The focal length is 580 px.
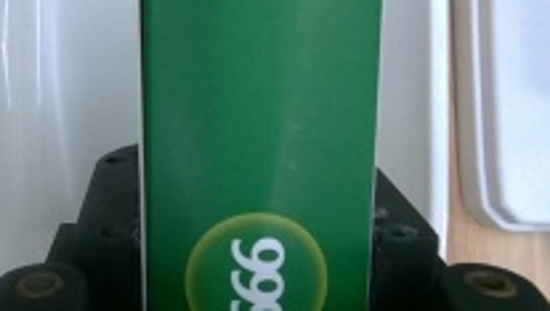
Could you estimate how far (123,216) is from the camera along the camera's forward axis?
0.278 feet

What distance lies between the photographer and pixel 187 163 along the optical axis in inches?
2.71

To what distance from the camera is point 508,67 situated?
1.144ft

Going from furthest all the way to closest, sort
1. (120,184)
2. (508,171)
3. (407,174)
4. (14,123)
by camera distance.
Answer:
(508,171) → (14,123) → (407,174) → (120,184)

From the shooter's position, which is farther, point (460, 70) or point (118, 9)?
point (460, 70)

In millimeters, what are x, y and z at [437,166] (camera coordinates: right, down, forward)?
(58, 4, 225)

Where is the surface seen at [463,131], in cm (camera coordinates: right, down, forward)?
(10.9, -1.4, 36.4)

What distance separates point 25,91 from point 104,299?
0.255 meters

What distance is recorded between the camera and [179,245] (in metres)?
0.071

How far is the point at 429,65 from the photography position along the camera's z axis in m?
0.226

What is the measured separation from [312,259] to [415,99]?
17.0 centimetres

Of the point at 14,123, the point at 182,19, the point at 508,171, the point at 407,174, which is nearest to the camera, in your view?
the point at 182,19

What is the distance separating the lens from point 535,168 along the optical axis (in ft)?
1.163

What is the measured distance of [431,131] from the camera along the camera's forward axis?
0.225m

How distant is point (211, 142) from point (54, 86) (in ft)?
0.870

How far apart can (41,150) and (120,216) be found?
0.243m

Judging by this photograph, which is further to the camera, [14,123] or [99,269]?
[14,123]

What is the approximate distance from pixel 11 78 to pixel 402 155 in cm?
20.6

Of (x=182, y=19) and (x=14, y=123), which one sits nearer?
(x=182, y=19)

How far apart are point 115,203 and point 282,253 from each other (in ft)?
0.105

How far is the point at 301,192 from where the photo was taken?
7.1 centimetres

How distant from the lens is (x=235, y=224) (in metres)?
0.070

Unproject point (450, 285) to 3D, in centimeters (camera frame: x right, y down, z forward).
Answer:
(2.2, 1.7, 7.8)
